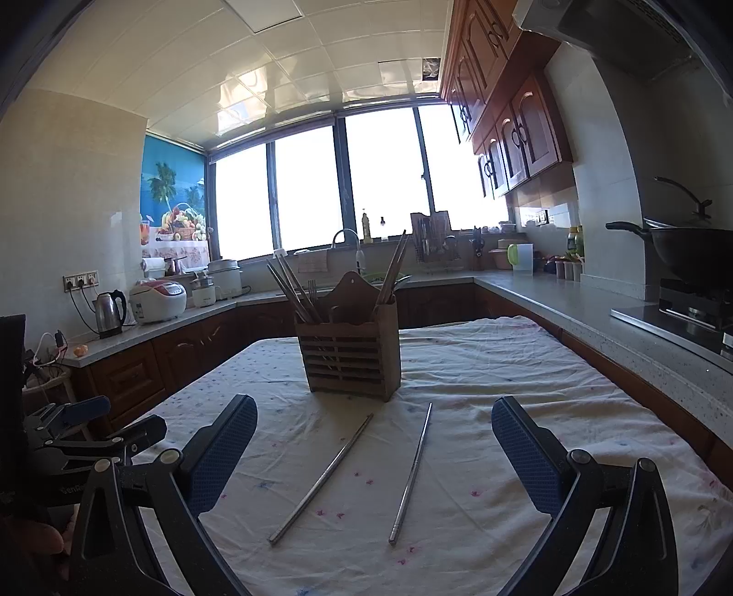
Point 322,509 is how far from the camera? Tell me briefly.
201 mm from the camera.
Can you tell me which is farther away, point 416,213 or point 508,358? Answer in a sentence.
Point 416,213 is the farther one.
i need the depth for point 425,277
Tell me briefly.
Roughly 1616 mm from the viewpoint.
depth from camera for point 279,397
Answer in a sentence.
It's about 430 mm away.
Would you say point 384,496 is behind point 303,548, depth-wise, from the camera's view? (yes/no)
yes
